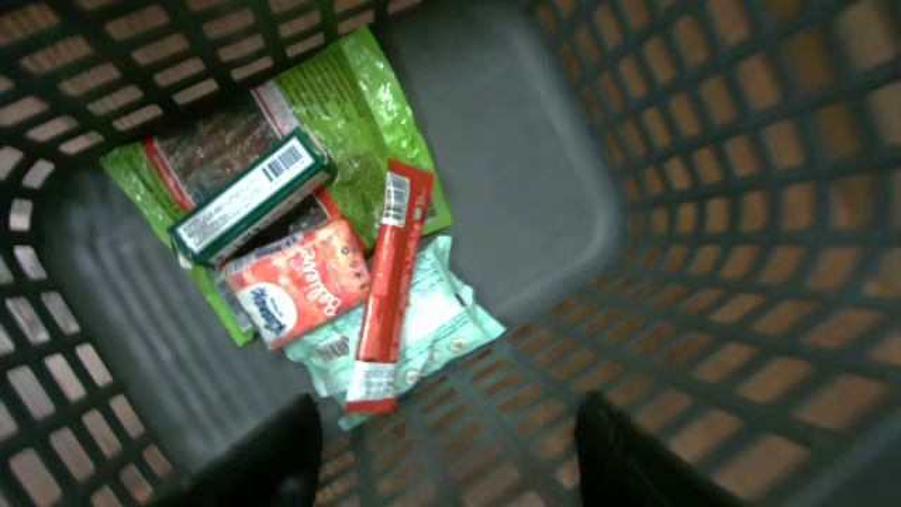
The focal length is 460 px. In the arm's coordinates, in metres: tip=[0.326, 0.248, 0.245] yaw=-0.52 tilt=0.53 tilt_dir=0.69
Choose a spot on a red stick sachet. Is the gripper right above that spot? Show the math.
Red stick sachet: at (383, 289)
Going straight down, the gripper lands at: (387, 320)
Error right in the picture ~ -0.003 m
Error up in the picture ~ 0.019 m
Picture right, in the arm's axes = (cos(yaw), sin(yaw)) = (cos(-0.52), sin(-0.52)) = (0.868, -0.497)
Picture up, in the arm's axes = (-sin(yaw), cos(yaw)) = (0.497, 0.868)
Move = error right * picture right + error up * picture up = -0.003 * (0.868, -0.497) + 0.019 * (0.497, 0.868) = (0.007, 0.018) m
Goal = tip + move = (0.326, 0.248) + (0.007, 0.018) = (0.333, 0.266) m
Distance to move = sqrt(0.007**2 + 0.018**2) = 0.019 m
Lined up (within 0.02 m)? 0.019 < 0.02, so yes
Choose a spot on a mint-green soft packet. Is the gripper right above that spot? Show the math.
Mint-green soft packet: at (442, 331)
Going straight down, the gripper lands at: (387, 320)
Error right in the picture ~ 0.036 m
Error up in the picture ~ -0.008 m
Picture right, in the arm's axes = (cos(yaw), sin(yaw)) = (cos(-0.52), sin(-0.52)) = (0.868, -0.497)
Picture up, in the arm's axes = (-sin(yaw), cos(yaw)) = (0.497, 0.868)
Move = error right * picture right + error up * picture up = 0.036 * (0.868, -0.497) + (-0.008) * (0.497, 0.868) = (0.027, -0.025) m
Goal = tip + move = (0.326, 0.248) + (0.027, -0.025) = (0.353, 0.223) m
Distance to move = sqrt(0.027**2 + (-0.025)**2) = 0.037 m
Lined up (within 0.02 m)? 0.037 >= 0.02, so no
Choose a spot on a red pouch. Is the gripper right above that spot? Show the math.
Red pouch: at (303, 282)
Going straight down, the gripper lands at: (387, 320)
Error right in the picture ~ -0.049 m
Error up in the picture ~ 0.023 m
Picture right, in the arm's axes = (cos(yaw), sin(yaw)) = (cos(-0.52), sin(-0.52)) = (0.868, -0.497)
Picture up, in the arm's axes = (-sin(yaw), cos(yaw)) = (0.497, 0.868)
Move = error right * picture right + error up * picture up = -0.049 * (0.868, -0.497) + 0.023 * (0.497, 0.868) = (-0.031, 0.044) m
Goal = tip + move = (0.326, 0.248) + (-0.031, 0.044) = (0.295, 0.292) m
Distance to move = sqrt((-0.031)**2 + 0.044**2) = 0.054 m
Lined up (within 0.02 m)? 0.054 >= 0.02, so no
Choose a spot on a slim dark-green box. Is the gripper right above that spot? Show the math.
Slim dark-green box: at (252, 197)
Going straight down, the gripper lands at: (387, 320)
Error right in the picture ~ -0.076 m
Error up in the picture ~ 0.070 m
Picture right, in the arm's axes = (cos(yaw), sin(yaw)) = (cos(-0.52), sin(-0.52)) = (0.868, -0.497)
Picture up, in the arm's axes = (-sin(yaw), cos(yaw)) = (0.497, 0.868)
Move = error right * picture right + error up * picture up = -0.076 * (0.868, -0.497) + 0.070 * (0.497, 0.868) = (-0.031, 0.099) m
Goal = tip + move = (0.326, 0.248) + (-0.031, 0.099) = (0.295, 0.347) m
Distance to move = sqrt((-0.031)**2 + 0.099**2) = 0.104 m
Lined up (within 0.02 m)? 0.104 >= 0.02, so no
